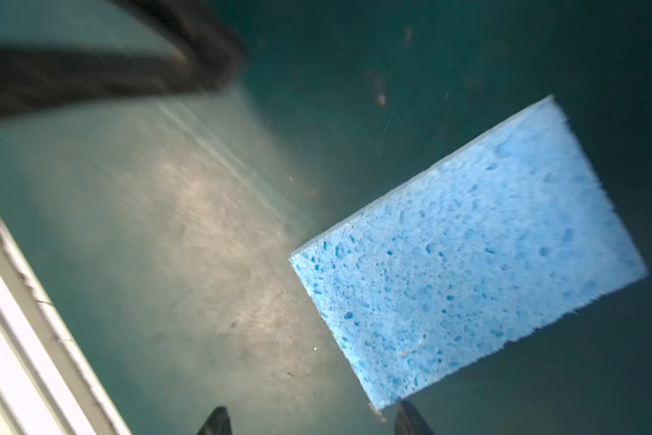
Prompt: Measure the width of the blue sponge from the image.
Response: Around 3.2 in across.

Prompt: How far into the scene is the blue sponge, counting from the camera?
Response: The camera is 6.0 in from the blue sponge.

